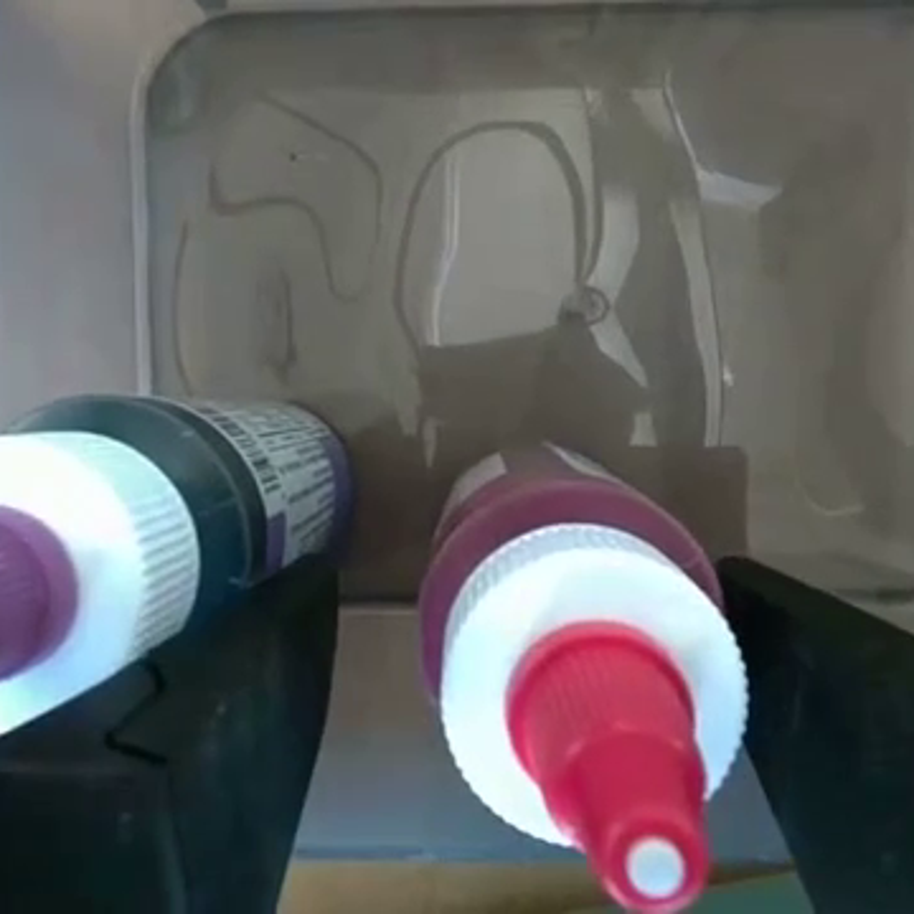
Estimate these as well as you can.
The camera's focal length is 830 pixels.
Question: In a horizontally flipped copy of this photo, which side would the red-capped bottle at column 585, row 666 be on compared with the purple-capped bottle at column 29, row 590, left or right?
Answer: left

Question: If every pixel's x is replaced by the image width minus x, which side of the red-capped bottle at column 585, row 666 does the purple-capped bottle at column 29, row 590 land on, right or left?
Answer: right

